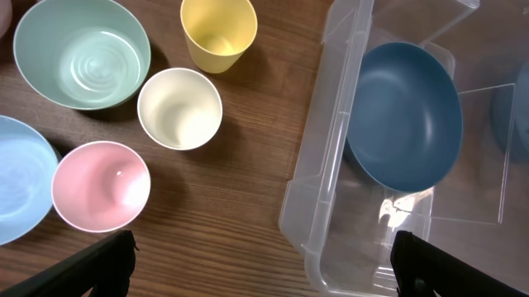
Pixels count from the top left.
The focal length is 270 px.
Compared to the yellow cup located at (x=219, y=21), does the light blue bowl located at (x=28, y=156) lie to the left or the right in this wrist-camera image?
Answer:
left
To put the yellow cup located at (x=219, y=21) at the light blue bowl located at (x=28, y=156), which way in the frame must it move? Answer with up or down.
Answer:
down
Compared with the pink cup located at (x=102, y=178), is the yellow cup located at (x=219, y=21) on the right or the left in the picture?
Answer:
right
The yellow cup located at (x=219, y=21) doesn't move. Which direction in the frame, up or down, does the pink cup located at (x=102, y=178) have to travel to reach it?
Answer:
up
